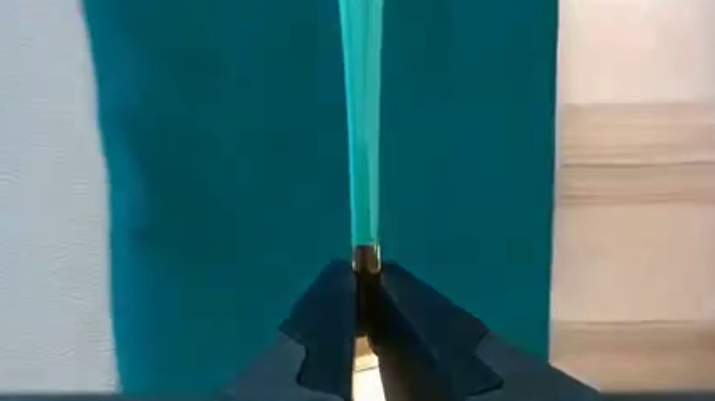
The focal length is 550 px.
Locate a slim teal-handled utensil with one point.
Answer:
[358,73]

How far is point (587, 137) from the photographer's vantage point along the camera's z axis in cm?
14.5

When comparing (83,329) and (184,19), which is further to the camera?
(83,329)

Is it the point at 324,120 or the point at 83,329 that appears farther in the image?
the point at 83,329

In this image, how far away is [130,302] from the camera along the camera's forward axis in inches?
5.71

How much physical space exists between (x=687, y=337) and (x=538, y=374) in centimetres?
11.2

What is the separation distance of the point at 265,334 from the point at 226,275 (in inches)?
0.75

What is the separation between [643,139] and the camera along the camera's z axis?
145mm

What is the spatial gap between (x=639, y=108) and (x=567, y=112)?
0.059 ft

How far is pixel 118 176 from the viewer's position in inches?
5.63

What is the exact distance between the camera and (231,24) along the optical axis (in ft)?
0.43

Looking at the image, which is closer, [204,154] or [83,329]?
[204,154]

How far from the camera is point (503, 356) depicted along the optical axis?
0.07 m

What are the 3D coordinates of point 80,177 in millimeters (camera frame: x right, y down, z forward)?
(-80, -7, 151)

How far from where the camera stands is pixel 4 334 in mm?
160

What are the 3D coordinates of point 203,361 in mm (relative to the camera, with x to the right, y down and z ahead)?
(-42, 44, 147)

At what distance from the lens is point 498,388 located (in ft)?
0.20

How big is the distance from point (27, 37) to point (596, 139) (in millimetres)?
156
